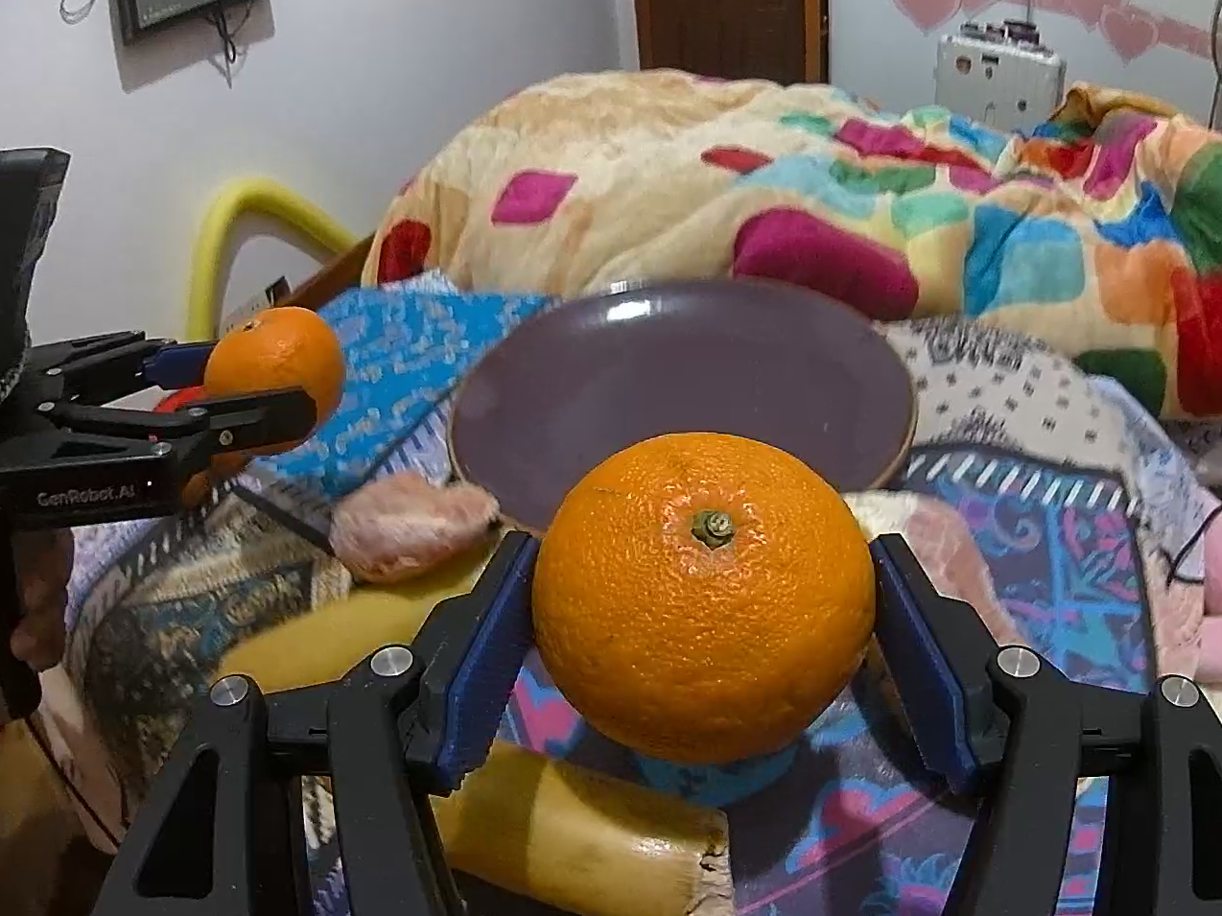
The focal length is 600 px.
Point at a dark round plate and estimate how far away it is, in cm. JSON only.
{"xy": [783, 366], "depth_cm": 27.2}
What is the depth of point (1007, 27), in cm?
129.0
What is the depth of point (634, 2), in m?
2.294
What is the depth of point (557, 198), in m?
0.583
